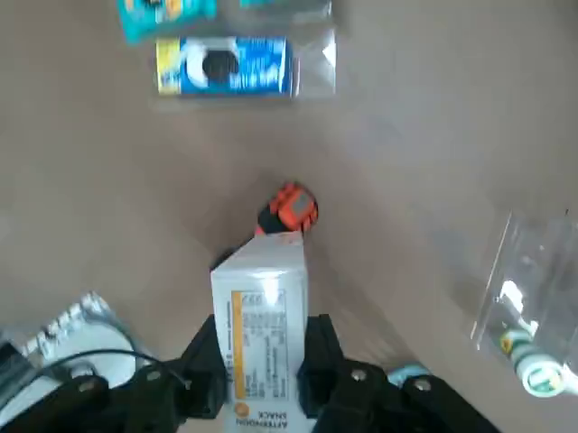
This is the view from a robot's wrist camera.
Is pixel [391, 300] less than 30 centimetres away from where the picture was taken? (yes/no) no
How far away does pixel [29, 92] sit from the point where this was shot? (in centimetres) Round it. 60 centimetres
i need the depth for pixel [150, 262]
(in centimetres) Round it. 65 centimetres
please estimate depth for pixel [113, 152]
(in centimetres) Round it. 60 centimetres
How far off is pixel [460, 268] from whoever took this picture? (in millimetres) 556 millimetres
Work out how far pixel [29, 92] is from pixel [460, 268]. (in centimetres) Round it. 79 centimetres
